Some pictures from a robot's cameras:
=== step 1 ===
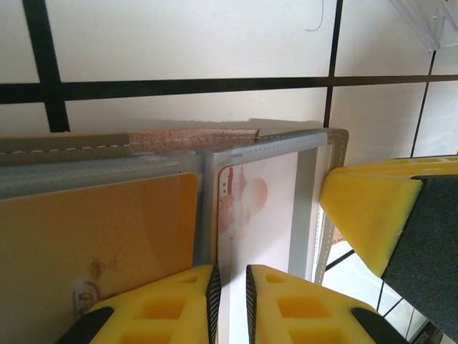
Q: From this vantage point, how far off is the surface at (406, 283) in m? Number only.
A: 0.092
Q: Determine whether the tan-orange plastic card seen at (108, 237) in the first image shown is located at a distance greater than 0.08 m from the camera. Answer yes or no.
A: No
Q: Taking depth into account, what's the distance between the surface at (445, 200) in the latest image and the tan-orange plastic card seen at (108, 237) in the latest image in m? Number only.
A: 0.094
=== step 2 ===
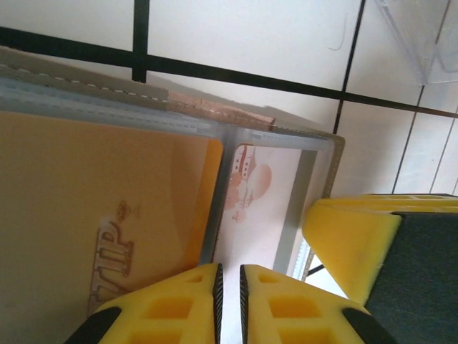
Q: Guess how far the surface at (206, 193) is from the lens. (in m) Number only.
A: 0.085
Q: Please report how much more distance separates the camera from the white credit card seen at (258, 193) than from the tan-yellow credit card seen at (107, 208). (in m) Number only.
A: 0.037
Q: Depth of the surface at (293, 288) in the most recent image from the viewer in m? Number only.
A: 0.072
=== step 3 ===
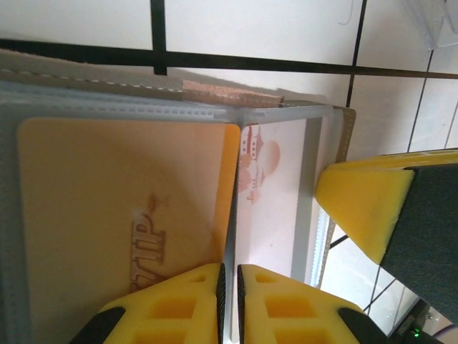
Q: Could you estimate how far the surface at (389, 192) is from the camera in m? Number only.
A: 0.095
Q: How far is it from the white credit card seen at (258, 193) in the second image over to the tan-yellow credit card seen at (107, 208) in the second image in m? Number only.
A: 0.054
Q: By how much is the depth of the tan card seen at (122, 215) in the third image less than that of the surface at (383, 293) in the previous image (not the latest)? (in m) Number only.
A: 0.026
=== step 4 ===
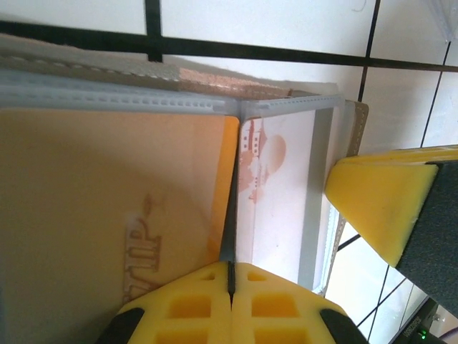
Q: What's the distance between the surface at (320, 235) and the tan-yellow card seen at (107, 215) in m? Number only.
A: 0.096
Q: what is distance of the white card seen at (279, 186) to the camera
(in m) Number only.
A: 0.095
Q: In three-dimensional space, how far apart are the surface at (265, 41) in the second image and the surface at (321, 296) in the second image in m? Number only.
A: 0.080
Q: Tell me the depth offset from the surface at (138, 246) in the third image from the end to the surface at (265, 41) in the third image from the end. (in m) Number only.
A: 0.021
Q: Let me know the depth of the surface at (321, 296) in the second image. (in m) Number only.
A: 0.068
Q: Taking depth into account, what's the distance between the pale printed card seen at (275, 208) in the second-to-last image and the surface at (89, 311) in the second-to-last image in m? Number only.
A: 0.069
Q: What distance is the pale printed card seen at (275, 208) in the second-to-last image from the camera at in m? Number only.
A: 0.108
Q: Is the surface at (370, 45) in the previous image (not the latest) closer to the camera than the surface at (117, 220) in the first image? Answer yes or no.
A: No
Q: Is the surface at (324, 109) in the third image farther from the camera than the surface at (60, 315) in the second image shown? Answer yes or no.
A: Yes
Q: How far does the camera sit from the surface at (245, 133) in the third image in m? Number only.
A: 0.086
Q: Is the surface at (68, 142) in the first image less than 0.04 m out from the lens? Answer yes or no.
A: No
